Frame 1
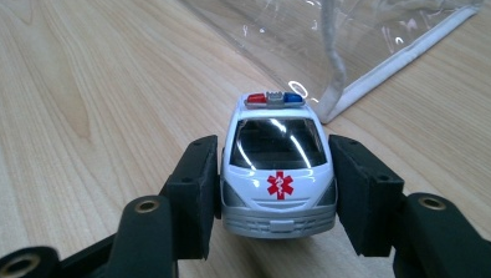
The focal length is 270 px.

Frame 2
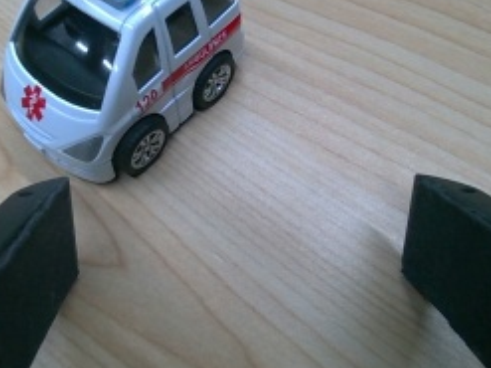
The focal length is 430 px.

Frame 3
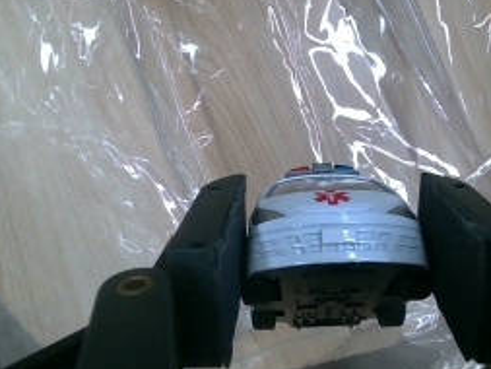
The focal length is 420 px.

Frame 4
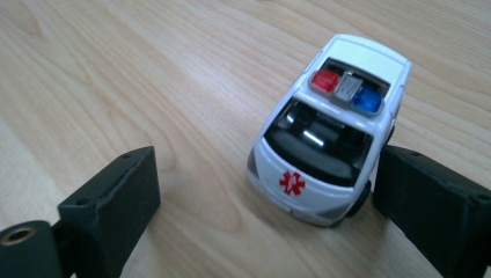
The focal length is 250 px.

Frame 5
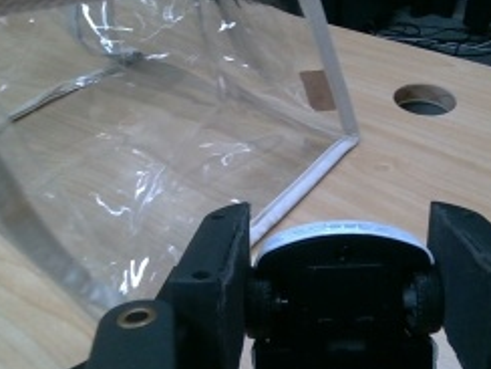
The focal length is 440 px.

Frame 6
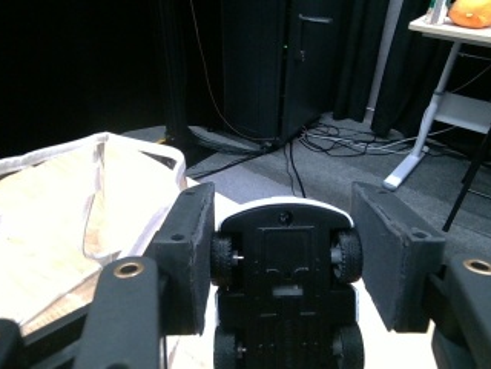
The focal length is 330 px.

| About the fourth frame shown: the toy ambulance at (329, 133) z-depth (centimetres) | 8.0 |
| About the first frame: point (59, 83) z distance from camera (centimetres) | 18.2 |
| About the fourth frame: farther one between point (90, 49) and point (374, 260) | point (90, 49) |
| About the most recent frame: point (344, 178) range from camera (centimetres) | 159.8 |
